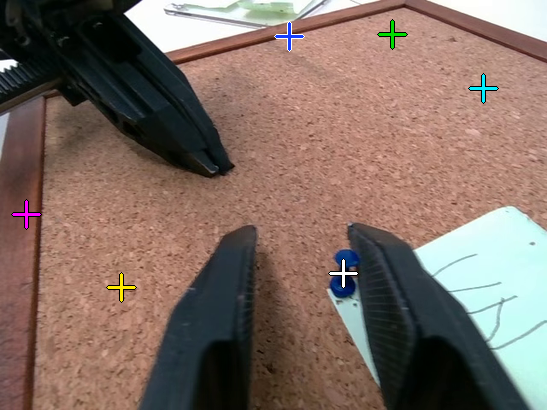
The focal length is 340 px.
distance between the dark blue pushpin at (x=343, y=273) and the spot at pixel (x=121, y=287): 0.070 metres
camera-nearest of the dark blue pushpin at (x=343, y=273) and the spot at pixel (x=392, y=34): The dark blue pushpin at (x=343, y=273)
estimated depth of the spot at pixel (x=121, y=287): 0.106 metres
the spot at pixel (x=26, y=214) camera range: 0.130 metres
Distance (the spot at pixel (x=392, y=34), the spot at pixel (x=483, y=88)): 0.083 metres
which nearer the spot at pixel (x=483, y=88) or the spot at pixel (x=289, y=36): The spot at pixel (x=483, y=88)
